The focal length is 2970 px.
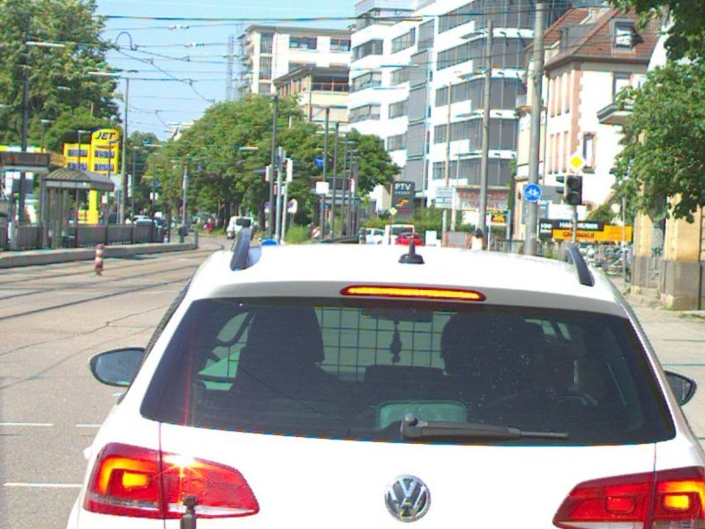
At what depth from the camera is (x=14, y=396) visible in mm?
23992

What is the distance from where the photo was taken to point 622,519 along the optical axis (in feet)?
23.2

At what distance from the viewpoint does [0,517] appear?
47.6 feet

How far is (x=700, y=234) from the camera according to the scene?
213 ft
